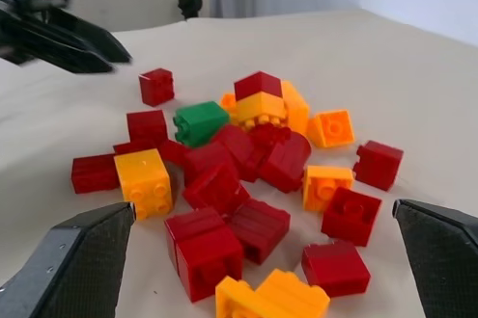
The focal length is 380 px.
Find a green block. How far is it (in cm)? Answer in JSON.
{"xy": [199, 121], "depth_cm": 31.1}
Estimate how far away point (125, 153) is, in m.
0.289
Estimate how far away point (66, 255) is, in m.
0.068
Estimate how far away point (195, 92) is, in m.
0.439
